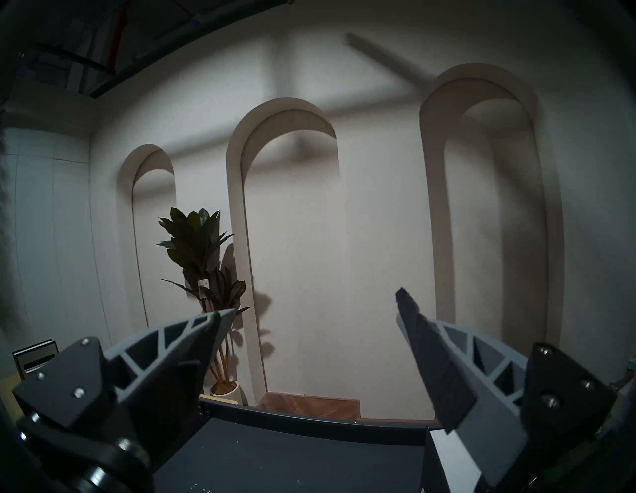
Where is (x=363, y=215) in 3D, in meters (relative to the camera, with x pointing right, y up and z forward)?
(0.291, 0.191, 1.436)

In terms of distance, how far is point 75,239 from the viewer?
6.310ft

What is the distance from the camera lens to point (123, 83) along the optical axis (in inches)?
76.13

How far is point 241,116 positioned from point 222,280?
1159 mm

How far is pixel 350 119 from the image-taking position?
4.648 ft

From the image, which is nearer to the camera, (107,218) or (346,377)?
(346,377)

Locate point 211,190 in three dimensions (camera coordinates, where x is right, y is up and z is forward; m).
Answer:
(-0.746, 0.412, 1.706)

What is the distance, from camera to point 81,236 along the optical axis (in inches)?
78.09

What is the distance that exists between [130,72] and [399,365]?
3376 millimetres

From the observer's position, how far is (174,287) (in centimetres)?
208.7

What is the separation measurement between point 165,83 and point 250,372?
2.47m

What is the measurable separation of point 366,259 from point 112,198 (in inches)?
91.46

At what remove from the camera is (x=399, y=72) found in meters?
1.31

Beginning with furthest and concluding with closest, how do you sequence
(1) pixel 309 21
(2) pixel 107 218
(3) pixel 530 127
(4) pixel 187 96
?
(2) pixel 107 218
(4) pixel 187 96
(1) pixel 309 21
(3) pixel 530 127

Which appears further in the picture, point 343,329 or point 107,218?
point 107,218

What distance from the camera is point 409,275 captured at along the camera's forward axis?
138.6 centimetres

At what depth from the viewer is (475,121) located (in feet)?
4.55

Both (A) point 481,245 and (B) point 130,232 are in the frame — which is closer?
(A) point 481,245

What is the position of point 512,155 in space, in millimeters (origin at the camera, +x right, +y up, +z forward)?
(1249, 584, 1337)

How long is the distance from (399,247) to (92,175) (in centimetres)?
291.4

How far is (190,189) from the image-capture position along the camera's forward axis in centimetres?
175.7

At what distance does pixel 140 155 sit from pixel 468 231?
2.74m

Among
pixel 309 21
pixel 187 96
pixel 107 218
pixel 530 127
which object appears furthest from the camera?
pixel 107 218
